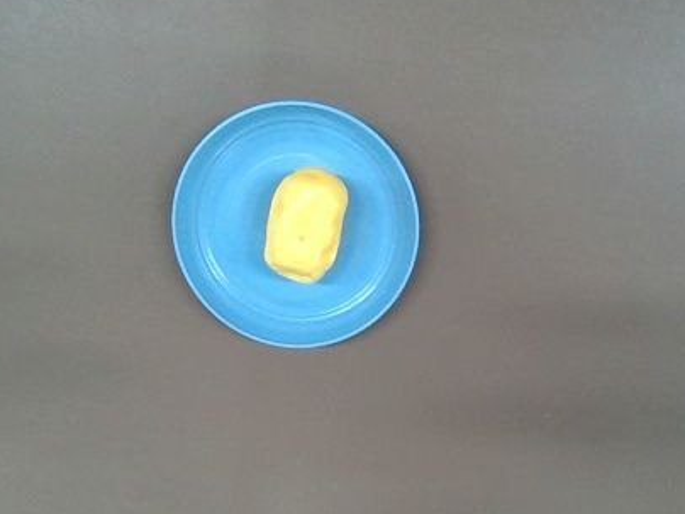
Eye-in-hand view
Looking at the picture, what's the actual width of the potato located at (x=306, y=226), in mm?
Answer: roughly 57 millimetres
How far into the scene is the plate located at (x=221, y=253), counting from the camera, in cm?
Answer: Depth: 55.1 centimetres.
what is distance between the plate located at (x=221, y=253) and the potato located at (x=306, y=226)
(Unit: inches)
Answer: 3.7 inches
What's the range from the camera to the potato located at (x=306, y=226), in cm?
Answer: The camera is 49.9 centimetres from the potato located at (x=306, y=226).
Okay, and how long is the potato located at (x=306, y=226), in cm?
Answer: It comes to about 8.9 centimetres.
